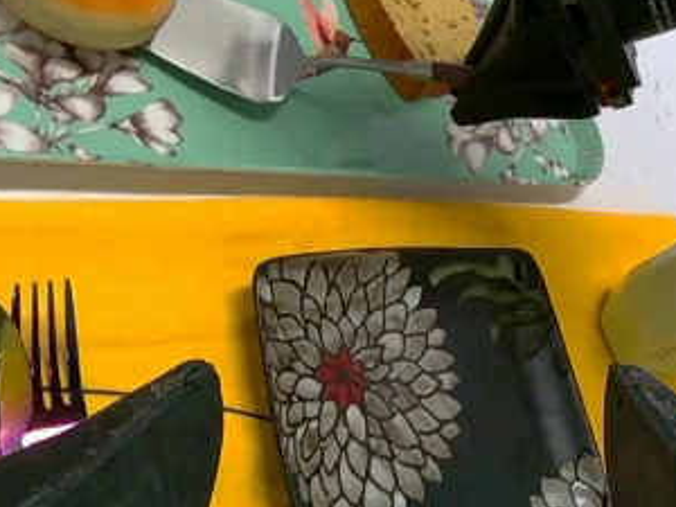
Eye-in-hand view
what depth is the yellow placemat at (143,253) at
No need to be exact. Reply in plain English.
Along the camera's viewing axis, the yellow placemat at (143,253) is 0.39 meters out.
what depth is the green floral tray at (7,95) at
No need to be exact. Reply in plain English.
Along the camera's viewing axis, the green floral tray at (7,95) is 0.39 meters out.
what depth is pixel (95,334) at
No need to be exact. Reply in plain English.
Along the camera's viewing axis, pixel (95,334) is 0.36 meters out.
